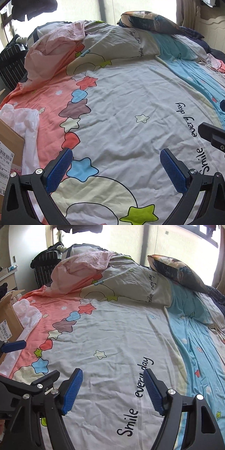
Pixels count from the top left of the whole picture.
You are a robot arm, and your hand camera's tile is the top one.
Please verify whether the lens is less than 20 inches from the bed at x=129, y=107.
Yes.
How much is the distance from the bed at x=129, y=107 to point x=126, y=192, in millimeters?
Looks like 199 millimeters.
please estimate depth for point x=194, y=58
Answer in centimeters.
Roughly 44.5 centimeters from the viewpoint.
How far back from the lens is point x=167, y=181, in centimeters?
Looks like 15.1 centimeters.
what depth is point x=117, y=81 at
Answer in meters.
It's about 0.353 meters away.
